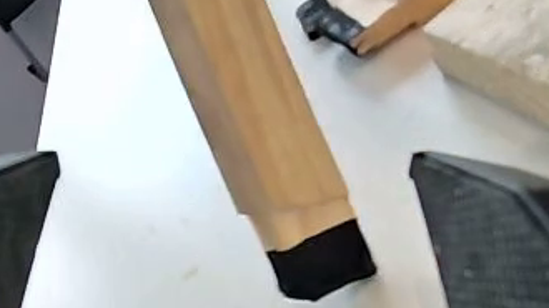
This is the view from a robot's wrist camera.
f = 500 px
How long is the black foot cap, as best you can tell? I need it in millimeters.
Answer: ~30 mm
